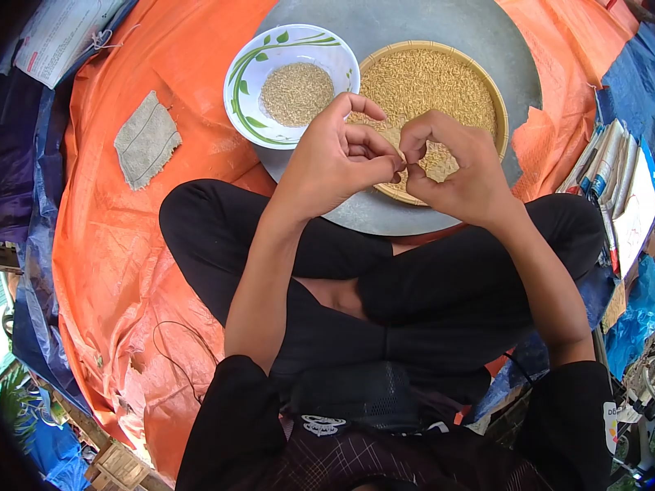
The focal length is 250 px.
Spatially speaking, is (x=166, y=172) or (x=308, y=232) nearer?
(x=308, y=232)

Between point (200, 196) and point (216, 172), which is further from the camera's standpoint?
point (216, 172)

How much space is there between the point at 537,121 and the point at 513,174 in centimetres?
14.8

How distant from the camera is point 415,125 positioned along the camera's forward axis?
164 millimetres

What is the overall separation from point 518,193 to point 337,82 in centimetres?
37.7

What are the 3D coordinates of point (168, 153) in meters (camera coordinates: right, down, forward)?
(-0.331, -0.182, 0.416)

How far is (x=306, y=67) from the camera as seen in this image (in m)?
0.340

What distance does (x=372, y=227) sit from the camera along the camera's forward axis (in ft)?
1.271

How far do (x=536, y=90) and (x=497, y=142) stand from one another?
126 mm

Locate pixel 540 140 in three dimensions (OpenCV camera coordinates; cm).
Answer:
(39.1, -19.3, 30.9)

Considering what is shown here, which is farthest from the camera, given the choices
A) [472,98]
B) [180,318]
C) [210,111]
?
[180,318]

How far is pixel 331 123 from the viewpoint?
0.639 ft

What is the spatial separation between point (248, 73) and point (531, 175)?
525 millimetres

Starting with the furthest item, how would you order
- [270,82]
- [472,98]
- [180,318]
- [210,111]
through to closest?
[180,318], [210,111], [270,82], [472,98]

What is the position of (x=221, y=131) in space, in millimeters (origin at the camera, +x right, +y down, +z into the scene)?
(-203, -209, 408)

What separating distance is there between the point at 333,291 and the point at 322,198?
8.74 inches

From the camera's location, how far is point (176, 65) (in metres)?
0.372

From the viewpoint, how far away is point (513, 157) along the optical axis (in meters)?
0.302

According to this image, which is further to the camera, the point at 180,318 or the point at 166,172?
the point at 180,318

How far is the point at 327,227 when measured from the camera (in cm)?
38.5

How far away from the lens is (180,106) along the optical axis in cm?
40.4

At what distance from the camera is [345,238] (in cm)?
38.9

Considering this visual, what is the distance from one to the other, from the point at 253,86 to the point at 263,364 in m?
0.419
